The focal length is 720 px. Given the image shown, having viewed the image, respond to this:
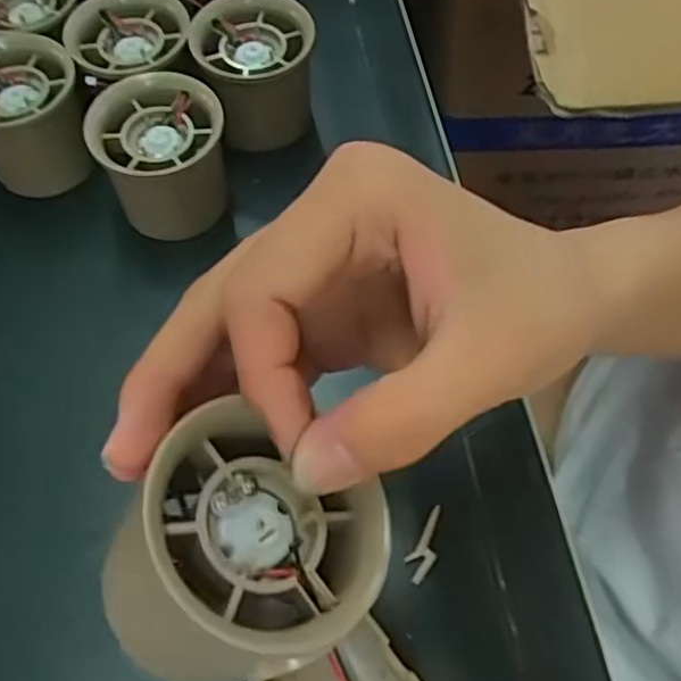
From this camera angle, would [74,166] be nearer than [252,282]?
No

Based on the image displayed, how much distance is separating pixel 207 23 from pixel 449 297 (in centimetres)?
23.5

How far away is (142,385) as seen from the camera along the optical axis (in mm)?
170

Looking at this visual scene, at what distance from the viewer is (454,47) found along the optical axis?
0.44 meters

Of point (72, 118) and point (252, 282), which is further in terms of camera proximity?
point (72, 118)

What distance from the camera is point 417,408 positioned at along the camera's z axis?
0.16 meters

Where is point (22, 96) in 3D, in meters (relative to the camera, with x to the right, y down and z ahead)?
(-0.143, -0.110, 0.317)

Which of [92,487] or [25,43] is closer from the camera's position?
[25,43]

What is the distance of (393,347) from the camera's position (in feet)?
0.68

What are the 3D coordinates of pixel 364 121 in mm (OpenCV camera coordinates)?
(13, -119, 389)

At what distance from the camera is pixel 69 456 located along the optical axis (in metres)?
0.43

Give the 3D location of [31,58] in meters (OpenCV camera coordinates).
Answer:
(-0.142, -0.130, 0.325)

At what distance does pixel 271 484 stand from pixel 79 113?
222 millimetres

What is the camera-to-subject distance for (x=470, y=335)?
164mm

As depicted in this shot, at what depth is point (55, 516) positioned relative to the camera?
43.3 centimetres

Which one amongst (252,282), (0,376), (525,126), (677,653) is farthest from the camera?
(525,126)

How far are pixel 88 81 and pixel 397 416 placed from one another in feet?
0.80

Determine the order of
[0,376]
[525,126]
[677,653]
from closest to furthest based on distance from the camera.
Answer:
[677,653] → [0,376] → [525,126]

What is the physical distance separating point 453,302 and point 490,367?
1.7 centimetres

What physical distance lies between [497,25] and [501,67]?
3.5cm

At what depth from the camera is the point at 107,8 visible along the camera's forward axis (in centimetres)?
33.7

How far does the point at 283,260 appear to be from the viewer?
0.16m
